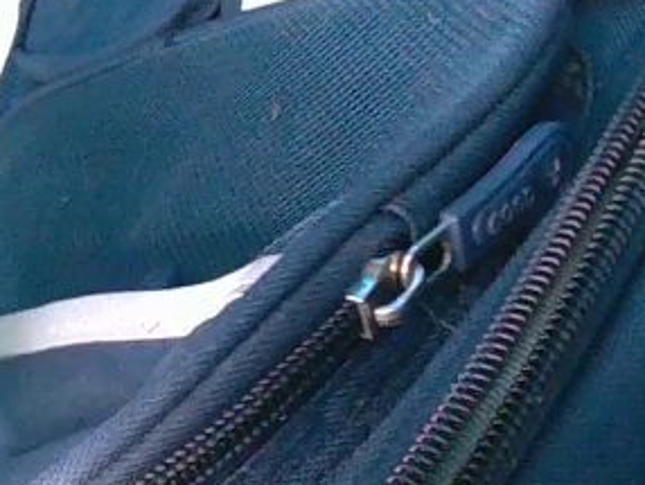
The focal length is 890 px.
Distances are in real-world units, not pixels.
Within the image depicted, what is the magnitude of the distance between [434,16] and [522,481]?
86 mm

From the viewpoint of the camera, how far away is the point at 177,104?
206 mm

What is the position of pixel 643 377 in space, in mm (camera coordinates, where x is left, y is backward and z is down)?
(-46, -132, 20)

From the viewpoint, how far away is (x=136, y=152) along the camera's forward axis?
20.8cm

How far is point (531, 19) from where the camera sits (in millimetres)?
157

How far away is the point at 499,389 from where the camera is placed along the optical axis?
0.121 m

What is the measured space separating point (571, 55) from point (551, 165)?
0.025 m

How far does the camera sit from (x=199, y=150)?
0.636 ft

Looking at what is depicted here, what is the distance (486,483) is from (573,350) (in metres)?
0.023

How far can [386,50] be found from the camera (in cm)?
17.2

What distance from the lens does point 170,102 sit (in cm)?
20.9

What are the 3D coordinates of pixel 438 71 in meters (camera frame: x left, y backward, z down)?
(-0.020, -0.162, -0.029)

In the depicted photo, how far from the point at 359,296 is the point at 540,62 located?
5.2 centimetres

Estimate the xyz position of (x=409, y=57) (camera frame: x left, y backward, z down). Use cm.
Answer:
(-1.5, -16.8, -3.3)

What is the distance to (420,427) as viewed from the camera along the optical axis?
0.117 metres

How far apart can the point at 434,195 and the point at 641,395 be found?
4.2 cm

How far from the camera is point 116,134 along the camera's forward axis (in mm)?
216

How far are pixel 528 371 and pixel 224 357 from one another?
4.3 centimetres

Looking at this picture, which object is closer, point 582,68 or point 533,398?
point 533,398
